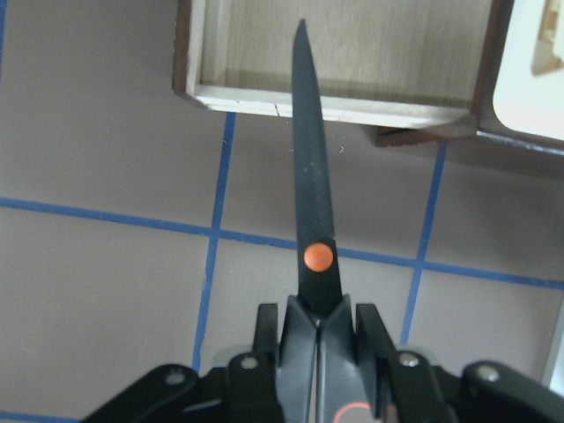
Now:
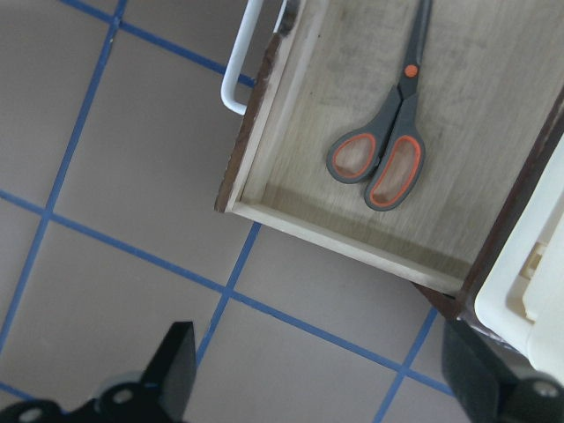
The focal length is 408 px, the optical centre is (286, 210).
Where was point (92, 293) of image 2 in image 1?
[64, 277]
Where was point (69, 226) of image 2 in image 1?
[15, 209]
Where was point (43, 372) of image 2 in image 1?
[32, 382]
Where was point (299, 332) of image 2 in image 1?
hidden
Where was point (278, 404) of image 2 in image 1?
hidden
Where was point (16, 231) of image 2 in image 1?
out of view
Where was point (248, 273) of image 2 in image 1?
[231, 206]
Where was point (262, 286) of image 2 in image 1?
[250, 216]
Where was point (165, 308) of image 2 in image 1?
[150, 270]
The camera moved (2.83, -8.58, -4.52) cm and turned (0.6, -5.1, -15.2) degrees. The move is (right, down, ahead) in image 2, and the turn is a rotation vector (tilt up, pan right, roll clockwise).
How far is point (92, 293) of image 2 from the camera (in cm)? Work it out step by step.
Match in image 1: (64, 277)
Lens distortion: small
Without the rotation = (64, 277) rotated by (-0.6, 5.1, 15.2) degrees = (99, 225)
Shift in y = 225 - 293 = -68 px
Pixels from centre = 225 - 210 = 15 px
Depth = (focal length * move down - pixels from centre * move ahead) / shift = (408 * (-8.58) - 15 * (-4.52)) / (-68) = (-3500.64 - (-67.8)) / (-68) = -3432.84 / (-68) = 50.5 cm
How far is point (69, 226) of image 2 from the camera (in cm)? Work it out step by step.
Match in image 1: (15, 209)
Lens distortion: small
Without the rotation = (15, 209) rotated by (-0.6, 5.1, 15.2) degrees = (73, 150)
Shift in y = 150 - 226 = -76 px
Pixels from centre = 150 - 210 = -60 px
Depth = (focal length * move down - pixels from centre * move ahead) / shift = (408 * (-8.58) - (-60) * (-4.52)) / (-76) = (-3500.64 - 271.2) / (-76) = -3771.84 / (-76) = 49.6 cm
